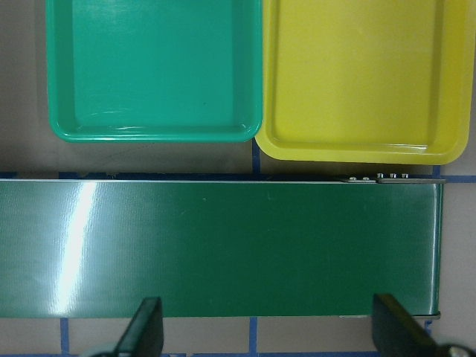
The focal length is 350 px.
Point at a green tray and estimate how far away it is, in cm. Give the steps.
Pixel: (144, 70)
Endpoints: (47, 71), (261, 71)
Apparent span = 261 - 47 = 214 px
Actual span ≈ 24.6 cm
Depth = focal length · actual span / apparent span = 350 · 24.6 / 214 = 40.2 cm
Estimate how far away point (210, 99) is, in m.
0.425
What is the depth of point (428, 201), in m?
0.380
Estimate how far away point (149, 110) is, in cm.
42.4
